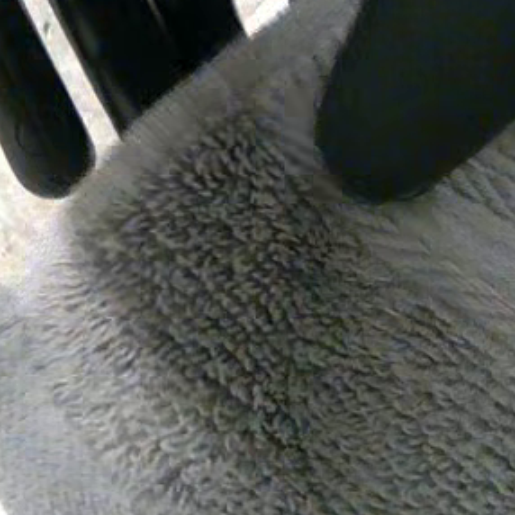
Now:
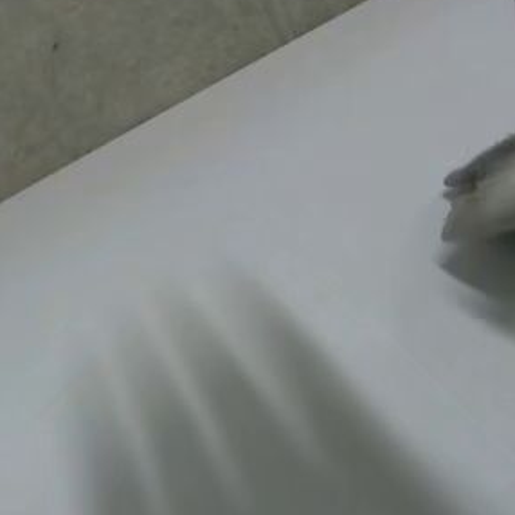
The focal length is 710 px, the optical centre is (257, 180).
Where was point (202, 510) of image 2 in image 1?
out of view
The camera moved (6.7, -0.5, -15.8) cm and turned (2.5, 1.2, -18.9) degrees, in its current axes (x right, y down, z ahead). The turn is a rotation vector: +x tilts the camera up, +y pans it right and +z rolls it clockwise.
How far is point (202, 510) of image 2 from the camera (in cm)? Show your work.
Match in image 1: out of view, so can't triangulate
Depth ≈ 21.6 cm
